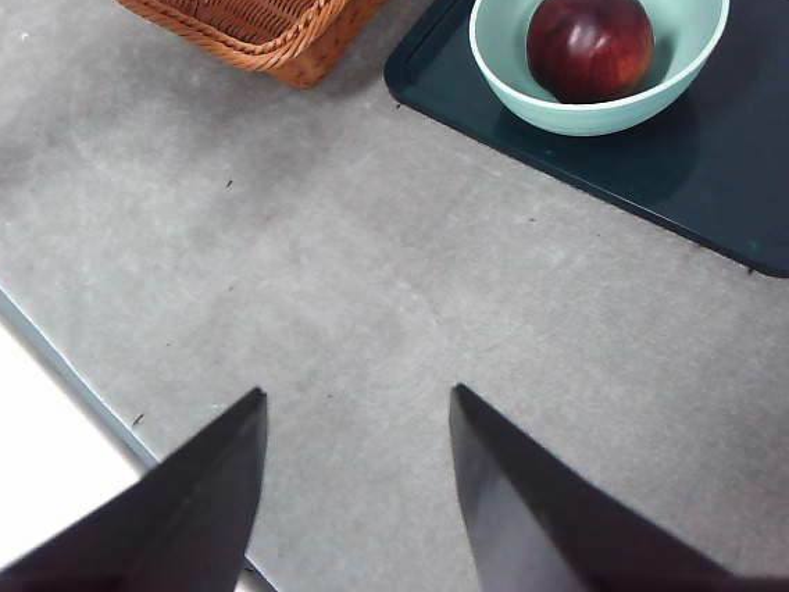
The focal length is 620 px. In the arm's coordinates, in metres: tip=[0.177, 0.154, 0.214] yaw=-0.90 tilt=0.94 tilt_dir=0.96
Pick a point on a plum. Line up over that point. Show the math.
Plum: at (591, 36)
Spot straight below the gripper: (504, 523)
Error right in the image ≈ 0.073 m
Error up in the image ≈ 0.209 m
Image right, in the arm's axes = (cos(yaw), sin(yaw)) = (cos(-0.90), sin(-0.90)) = (0.622, -0.783)
Image up, in the arm's axes = (-sin(yaw), cos(yaw)) = (0.783, 0.622)
Move = error right * image right + error up * image up = 0.073 * (0.622, -0.783) + 0.209 * (0.783, 0.622) = (0.209, 0.073) m
New position = tip + move = (0.177, 0.154) + (0.209, 0.073) = (0.386, 0.227) m
Length of the move = sqrt(0.209^2 + 0.073^2) = 0.221 m
Lined up to begin with (within 0.02 m)? 0.221 >= 0.02, so no
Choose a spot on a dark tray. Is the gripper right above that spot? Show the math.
Dark tray: at (718, 161)
Spot straight below the gripper: (504, 523)
Error right in the image ≈ 0.124 m
Error up in the image ≈ 0.163 m
Image right, in the arm's axes = (cos(yaw), sin(yaw)) = (cos(-0.90), sin(-0.90)) = (0.622, -0.783)
Image up, in the arm's axes = (-sin(yaw), cos(yaw)) = (0.783, 0.622)
Move = error right * image right + error up * image up = 0.124 * (0.622, -0.783) + 0.163 * (0.783, 0.622) = (0.205, 0.004) m
New position = tip + move = (0.177, 0.154) + (0.205, 0.004) = (0.382, 0.158) m
Length of the move = sqrt(0.205^2 + 0.004^2) = 0.205 m
Lined up (within 0.02 m)? 0.205 >= 0.02, so no
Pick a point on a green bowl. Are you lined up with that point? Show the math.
Green bowl: at (500, 60)
Spot straight below the gripper: (504, 523)
Error right in the image ≈ 0.029 m
Error up in the image ≈ 0.231 m
Image right, in the arm's axes = (cos(yaw), sin(yaw)) = (cos(-0.90), sin(-0.90)) = (0.622, -0.783)
Image up, in the arm's axes = (-sin(yaw), cos(yaw)) = (0.783, 0.622)
Move = error right * image right + error up * image up = 0.029 * (0.622, -0.783) + 0.231 * (0.783, 0.622) = (0.199, 0.121) m
New position = tip + move = (0.177, 0.154) + (0.199, 0.121) = (0.376, 0.275) m
Length of the move = sqrt(0.199^2 + 0.121^2) = 0.233 m
Lined up (within 0.02 m)? 0.233 >= 0.02, so no
